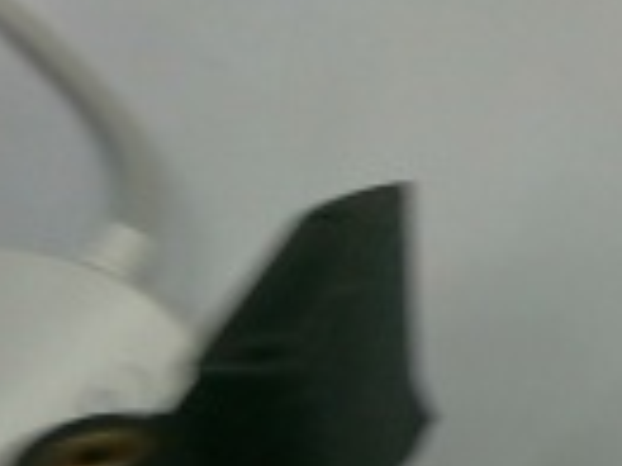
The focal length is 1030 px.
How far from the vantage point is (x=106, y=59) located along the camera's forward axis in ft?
0.901

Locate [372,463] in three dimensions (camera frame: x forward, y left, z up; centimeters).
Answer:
(8.7, -0.5, -1.9)

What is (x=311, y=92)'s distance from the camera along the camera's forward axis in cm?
25.7

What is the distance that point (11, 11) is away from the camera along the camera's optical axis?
0.287 meters

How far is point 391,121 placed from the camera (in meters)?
0.247

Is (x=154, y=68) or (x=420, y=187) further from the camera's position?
(x=154, y=68)

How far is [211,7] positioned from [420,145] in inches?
2.88

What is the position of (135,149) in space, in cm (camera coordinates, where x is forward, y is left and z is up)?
(25.5, 3.8, 1.9)

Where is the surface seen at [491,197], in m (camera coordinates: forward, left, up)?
(0.229, -0.041, 0.008)

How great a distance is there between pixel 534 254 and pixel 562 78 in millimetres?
52

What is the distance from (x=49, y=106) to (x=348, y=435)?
202 mm

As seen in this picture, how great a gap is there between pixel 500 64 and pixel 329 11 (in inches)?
1.90

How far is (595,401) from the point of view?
7.74 inches

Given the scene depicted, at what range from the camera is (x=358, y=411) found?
0.084 metres

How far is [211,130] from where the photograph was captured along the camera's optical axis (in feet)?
0.837

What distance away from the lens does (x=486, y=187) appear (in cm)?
23.1

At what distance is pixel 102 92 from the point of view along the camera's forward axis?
10.47 inches

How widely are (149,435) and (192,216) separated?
6.53 inches

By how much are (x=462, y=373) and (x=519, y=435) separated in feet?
0.058
